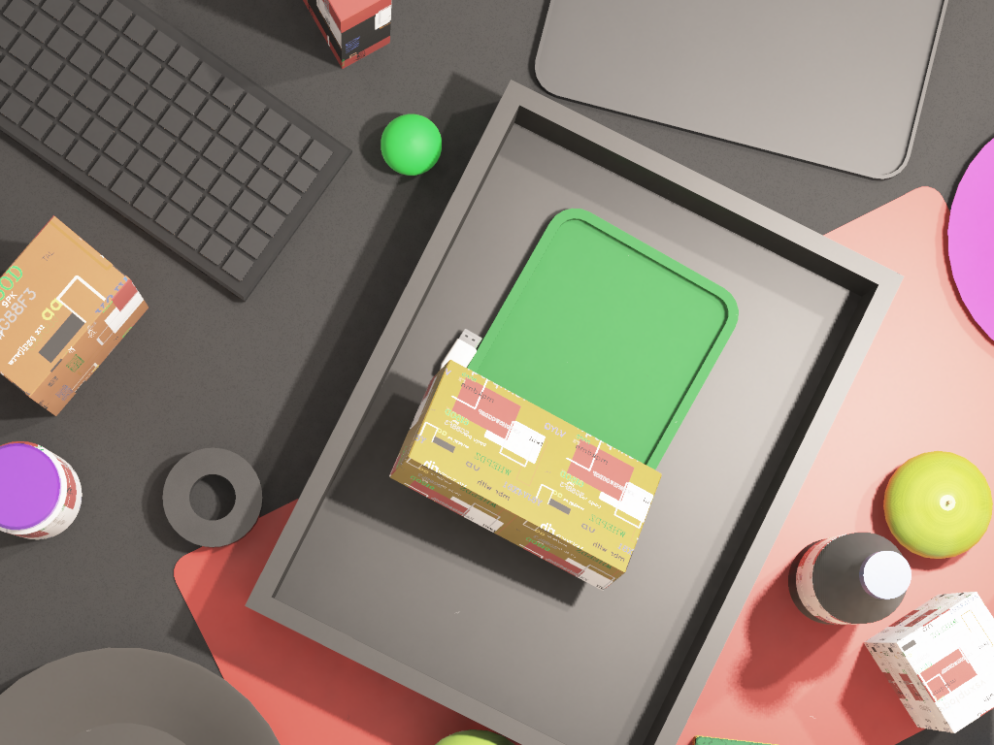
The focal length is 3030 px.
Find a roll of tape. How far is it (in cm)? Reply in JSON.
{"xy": [192, 475], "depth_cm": 208.4}
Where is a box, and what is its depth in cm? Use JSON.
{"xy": [61, 315], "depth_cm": 194.0}
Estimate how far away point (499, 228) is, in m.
2.125
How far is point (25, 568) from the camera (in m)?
2.094
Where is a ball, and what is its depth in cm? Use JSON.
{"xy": [411, 145], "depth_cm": 208.9}
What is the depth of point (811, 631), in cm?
211.3
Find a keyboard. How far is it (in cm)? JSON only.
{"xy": [162, 132], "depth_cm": 210.8}
